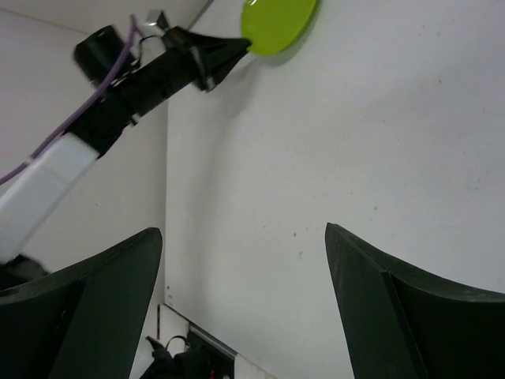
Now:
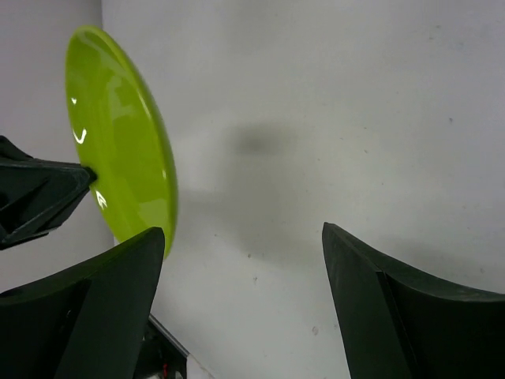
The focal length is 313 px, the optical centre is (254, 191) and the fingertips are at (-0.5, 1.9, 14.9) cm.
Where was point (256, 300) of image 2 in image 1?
[301, 273]
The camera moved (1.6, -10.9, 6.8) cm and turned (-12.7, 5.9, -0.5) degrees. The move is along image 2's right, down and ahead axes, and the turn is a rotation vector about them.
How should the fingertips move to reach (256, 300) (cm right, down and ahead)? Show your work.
Match in image 1: (301, 273)
Lens distortion: small
Without the rotation = (301, 273) rotated by (12.7, -5.9, 0.5) degrees = (267, 202)
Parallax in y = 202 - 300 = -98 px
Pixels from centre = 202 - 191 = 11 px
Depth = (focal length × move down - pixels from centre × move ahead) / parallax = (313 × (-10.9) - 11 × 6.8) / (-98) = (-3411.7 - 74.8) / (-98) = -3486.5 / (-98) = 35.6 cm
Right of the camera = (x - centre x) × depth / focal length = (256 - 254) × 35.6 / 313 = 0.2 cm
Down from the camera = (y - centre y) × depth / focal length = (300 - 191) × 35.6 / 313 = 12.4 cm
From the fingertips = (right, down, depth) - fingertips = (0.2, 12.4, 35.6) - (-0.5, 1.9, 14.9) = (0.7, 10.5, 20.7) cm
Between the fingers? no
